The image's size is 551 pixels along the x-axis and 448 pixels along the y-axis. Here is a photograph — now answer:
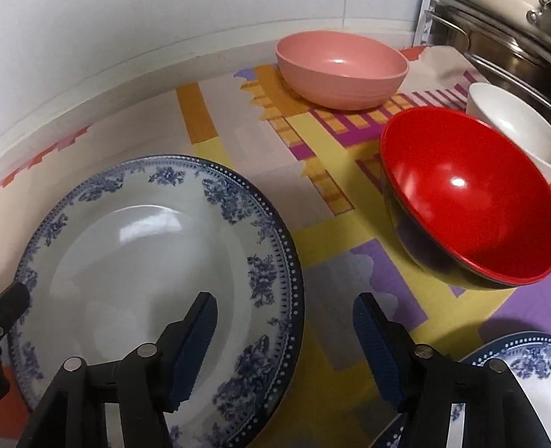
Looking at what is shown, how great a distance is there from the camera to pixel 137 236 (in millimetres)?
167

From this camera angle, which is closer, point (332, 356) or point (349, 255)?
point (332, 356)

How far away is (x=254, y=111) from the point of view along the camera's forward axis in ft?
0.795

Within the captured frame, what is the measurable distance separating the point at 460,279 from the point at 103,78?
348 mm

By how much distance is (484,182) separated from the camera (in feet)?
0.475

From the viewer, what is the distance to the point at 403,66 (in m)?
0.209

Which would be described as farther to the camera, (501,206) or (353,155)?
(353,155)

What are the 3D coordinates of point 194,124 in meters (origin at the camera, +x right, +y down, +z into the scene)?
(-0.075, -0.092, 0.234)

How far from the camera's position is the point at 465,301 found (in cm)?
13.5

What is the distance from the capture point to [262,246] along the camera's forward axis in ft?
0.497

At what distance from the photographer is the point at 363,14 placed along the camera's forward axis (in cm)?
28.2

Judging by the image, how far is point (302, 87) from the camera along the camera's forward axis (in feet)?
0.703

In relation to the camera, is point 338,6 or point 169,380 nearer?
point 169,380

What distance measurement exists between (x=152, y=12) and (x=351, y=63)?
0.222m

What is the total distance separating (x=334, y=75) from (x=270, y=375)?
0.201 metres

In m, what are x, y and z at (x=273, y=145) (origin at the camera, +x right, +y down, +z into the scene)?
(-0.002, -0.063, 0.215)

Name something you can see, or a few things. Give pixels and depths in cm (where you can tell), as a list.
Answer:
- large blue-and-white plate (148, 273): 15.3 cm
- red bowl (471, 202): 15.1 cm
- colourful patterned mat (325, 193): 18.5 cm
- white bowl (520, 131)
- pink bowl (343, 67): 25.7 cm

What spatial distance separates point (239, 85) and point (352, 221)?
0.631 feet
